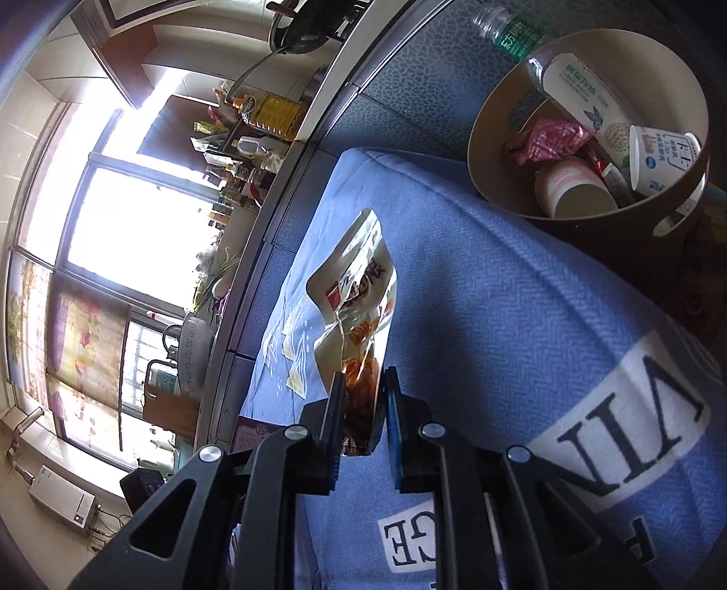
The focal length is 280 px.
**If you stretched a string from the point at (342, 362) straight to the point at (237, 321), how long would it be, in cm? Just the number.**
81.4

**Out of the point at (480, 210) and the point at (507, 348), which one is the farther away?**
point at (480, 210)

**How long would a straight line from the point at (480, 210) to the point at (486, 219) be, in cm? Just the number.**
0.7

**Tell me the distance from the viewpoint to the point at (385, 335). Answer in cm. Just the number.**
12.2

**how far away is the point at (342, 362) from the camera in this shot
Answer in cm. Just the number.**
13.6

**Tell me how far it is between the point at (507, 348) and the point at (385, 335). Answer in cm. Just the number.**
5.3

